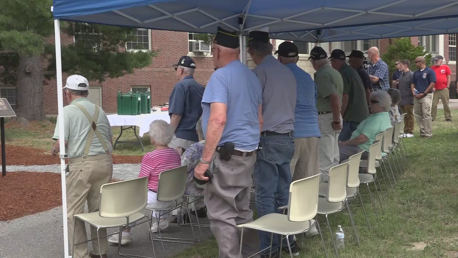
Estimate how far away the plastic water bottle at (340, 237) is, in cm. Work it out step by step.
Endpoints: (339, 225), (339, 247)
True size ≈ 21.1 cm
Apparent size = 247 − 225 = 22 px
Focal length ≈ 490 px
Distance from the camera = focal length × true size ÷ apparent size = 490 × 21.1 ÷ 22 = 470.0 cm
